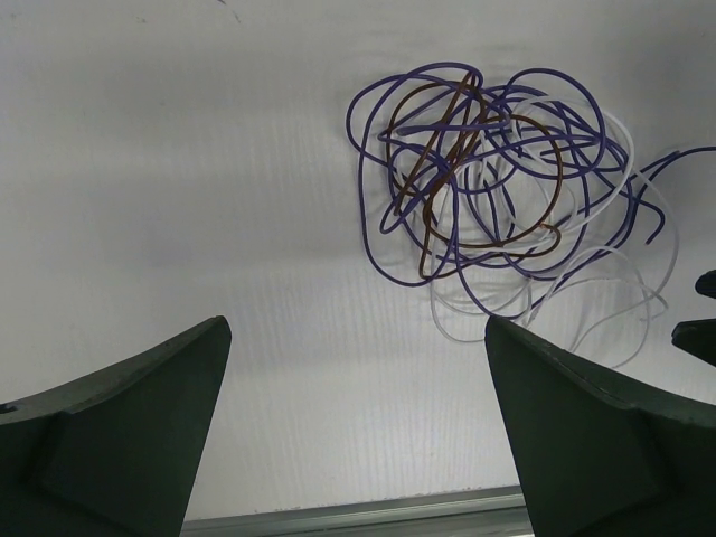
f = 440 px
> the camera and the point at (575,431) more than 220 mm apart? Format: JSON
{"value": false}
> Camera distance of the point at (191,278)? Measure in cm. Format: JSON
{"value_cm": 21.5}
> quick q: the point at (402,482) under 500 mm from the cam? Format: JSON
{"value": true}
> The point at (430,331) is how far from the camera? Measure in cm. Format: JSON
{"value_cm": 23.5}
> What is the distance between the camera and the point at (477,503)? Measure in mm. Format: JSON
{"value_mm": 273}
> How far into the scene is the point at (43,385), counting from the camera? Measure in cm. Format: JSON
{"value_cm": 22.3}
